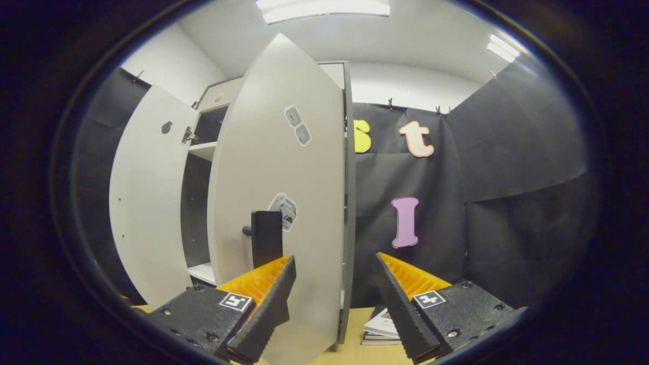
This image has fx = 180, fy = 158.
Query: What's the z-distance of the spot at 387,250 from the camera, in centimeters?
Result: 78.2
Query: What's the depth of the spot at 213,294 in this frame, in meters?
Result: 0.060
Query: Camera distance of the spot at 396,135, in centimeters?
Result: 93.4
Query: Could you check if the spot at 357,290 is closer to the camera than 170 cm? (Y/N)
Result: Y
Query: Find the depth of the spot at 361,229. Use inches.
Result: 32.3
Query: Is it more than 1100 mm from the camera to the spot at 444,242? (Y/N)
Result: N
